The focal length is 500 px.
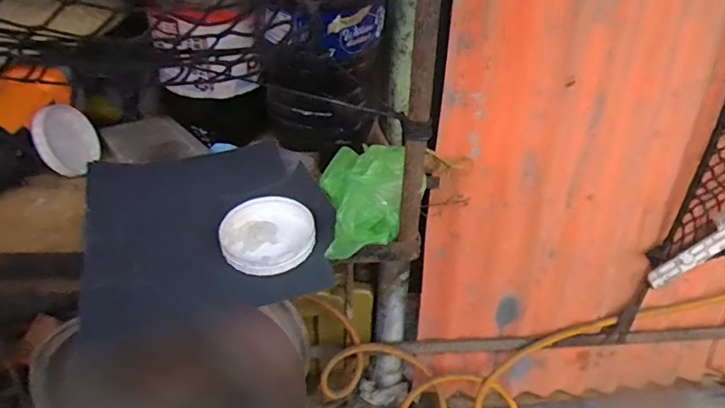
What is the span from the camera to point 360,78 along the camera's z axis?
78.2 centimetres

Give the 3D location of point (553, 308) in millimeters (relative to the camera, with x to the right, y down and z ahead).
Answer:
(393, 216, 1036)

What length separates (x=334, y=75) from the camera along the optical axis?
2.444ft

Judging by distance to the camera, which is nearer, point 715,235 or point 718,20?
point 718,20

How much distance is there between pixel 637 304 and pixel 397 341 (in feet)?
1.592

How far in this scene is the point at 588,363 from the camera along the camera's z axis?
109.9cm

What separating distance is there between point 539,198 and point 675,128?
0.268 metres

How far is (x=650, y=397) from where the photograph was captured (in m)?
1.121

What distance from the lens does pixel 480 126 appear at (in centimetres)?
85.9

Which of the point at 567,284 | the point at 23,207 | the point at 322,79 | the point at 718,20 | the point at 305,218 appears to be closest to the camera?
the point at 305,218

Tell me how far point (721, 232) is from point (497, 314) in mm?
448

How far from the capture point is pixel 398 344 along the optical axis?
3.366ft

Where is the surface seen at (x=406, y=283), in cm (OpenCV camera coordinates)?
(8.6, 15.6, 98.6)

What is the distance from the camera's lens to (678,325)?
1.060 m

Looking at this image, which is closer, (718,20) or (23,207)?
(23,207)

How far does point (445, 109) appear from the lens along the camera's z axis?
0.834 m

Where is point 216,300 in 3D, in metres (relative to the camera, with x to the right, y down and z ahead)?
(-0.218, 0.144, 0.750)

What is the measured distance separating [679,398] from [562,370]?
0.929ft

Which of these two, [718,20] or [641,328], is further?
[641,328]

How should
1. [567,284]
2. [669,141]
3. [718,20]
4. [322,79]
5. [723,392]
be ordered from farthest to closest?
[723,392], [567,284], [669,141], [718,20], [322,79]

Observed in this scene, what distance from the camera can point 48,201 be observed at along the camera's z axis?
2.101ft

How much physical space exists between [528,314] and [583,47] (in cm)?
53.4

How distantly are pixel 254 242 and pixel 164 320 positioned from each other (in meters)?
0.295
